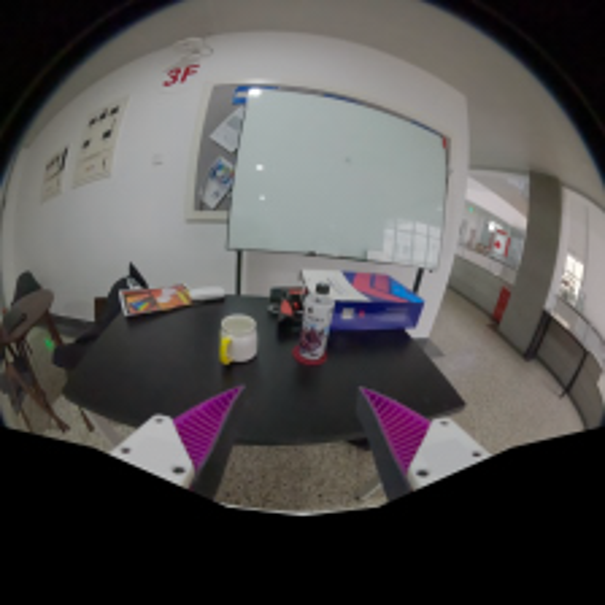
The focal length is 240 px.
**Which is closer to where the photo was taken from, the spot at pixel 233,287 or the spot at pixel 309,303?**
That would be the spot at pixel 309,303.

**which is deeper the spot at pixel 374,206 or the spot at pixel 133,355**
The spot at pixel 374,206 is further away.

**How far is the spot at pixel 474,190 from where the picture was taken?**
Somewhere near 3.170 m.

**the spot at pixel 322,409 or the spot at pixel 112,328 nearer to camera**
I'd say the spot at pixel 322,409.

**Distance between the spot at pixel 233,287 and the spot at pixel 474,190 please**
Approximately 4.506 m.

